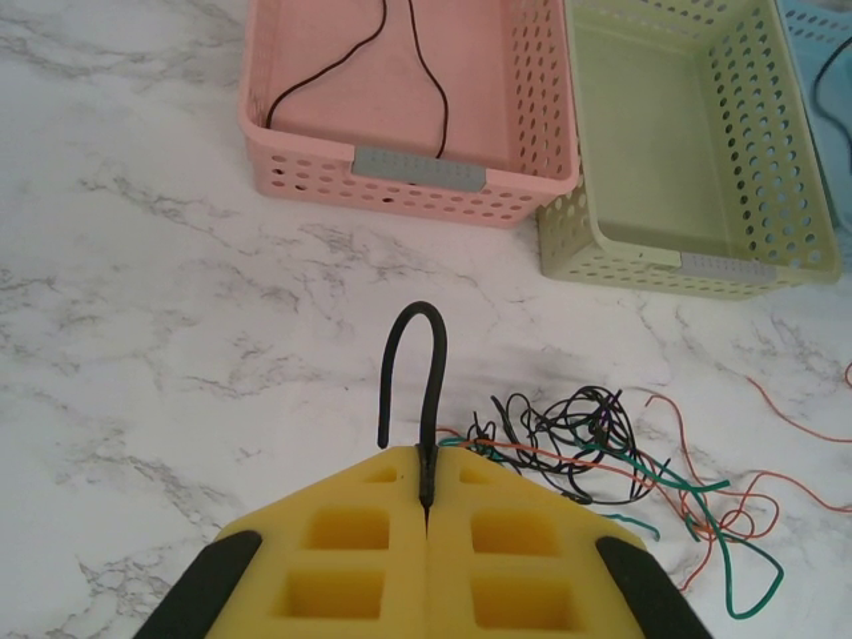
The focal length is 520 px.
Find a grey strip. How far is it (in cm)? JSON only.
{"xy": [374, 163], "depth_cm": 29.5}
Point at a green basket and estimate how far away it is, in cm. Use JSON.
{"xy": [696, 200], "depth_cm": 46.5}
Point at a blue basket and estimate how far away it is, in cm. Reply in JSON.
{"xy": [818, 29], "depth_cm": 54.4}
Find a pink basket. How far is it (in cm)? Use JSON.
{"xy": [392, 127], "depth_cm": 40.0}
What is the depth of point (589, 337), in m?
0.395
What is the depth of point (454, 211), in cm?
37.0
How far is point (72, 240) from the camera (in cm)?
31.7
